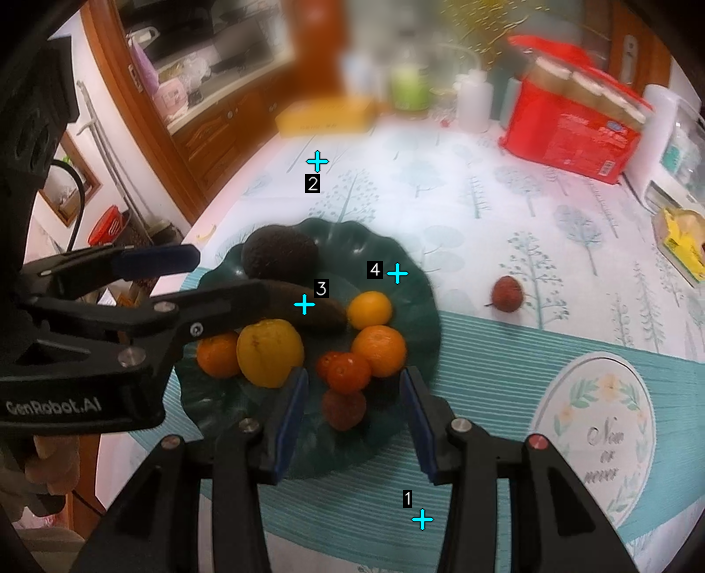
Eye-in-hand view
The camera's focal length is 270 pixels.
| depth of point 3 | 20 centimetres |
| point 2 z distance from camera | 38 centimetres |
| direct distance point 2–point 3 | 28 centimetres |
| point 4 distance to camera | 23 centimetres |
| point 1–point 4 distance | 20 centimetres |
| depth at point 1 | 15 centimetres |
